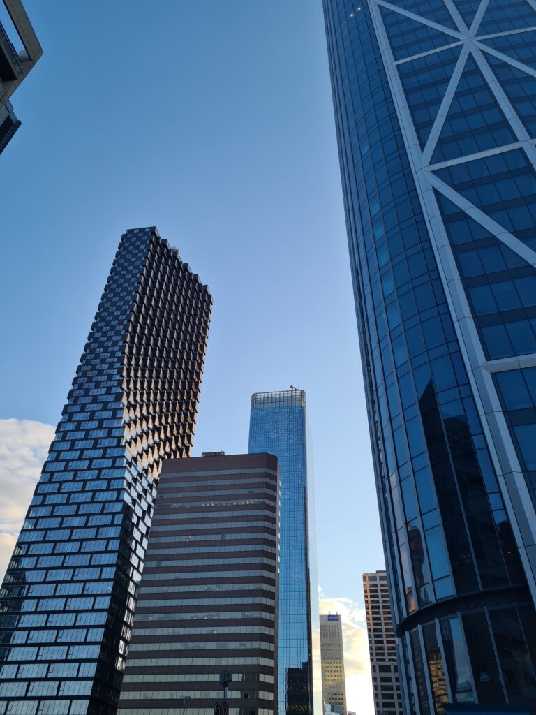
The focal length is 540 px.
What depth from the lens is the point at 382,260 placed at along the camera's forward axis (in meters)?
56.3

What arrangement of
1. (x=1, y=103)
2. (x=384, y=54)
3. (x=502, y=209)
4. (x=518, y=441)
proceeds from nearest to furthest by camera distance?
(x=1, y=103) → (x=518, y=441) → (x=502, y=209) → (x=384, y=54)

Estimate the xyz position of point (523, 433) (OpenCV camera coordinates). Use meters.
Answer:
(17.61, 5.23, 37.25)

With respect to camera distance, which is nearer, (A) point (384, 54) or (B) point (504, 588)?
(B) point (504, 588)

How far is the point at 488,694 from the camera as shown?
31.5 metres

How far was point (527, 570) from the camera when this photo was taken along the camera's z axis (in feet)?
108

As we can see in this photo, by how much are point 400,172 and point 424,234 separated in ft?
34.8

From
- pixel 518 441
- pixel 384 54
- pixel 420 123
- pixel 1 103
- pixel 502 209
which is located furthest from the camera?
pixel 384 54

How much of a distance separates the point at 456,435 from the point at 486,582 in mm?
10376

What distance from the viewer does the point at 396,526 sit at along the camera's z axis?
4350 centimetres

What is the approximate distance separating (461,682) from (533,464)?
14313 millimetres

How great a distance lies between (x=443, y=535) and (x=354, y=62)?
229 ft

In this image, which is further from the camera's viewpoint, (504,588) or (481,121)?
(481,121)

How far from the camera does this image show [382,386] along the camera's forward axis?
5059cm

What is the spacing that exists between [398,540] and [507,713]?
14678 millimetres

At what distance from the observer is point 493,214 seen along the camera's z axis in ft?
162

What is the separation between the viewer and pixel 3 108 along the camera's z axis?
103ft

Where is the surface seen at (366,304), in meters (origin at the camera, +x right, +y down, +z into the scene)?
(10.90, -5.94, 60.00)

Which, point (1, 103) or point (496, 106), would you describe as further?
point (496, 106)

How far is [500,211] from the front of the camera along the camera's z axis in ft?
162

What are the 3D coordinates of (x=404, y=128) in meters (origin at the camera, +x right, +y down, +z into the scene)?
(15.42, -25.91, 60.97)

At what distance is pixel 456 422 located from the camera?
4072cm

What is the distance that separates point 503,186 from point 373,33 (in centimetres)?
4065
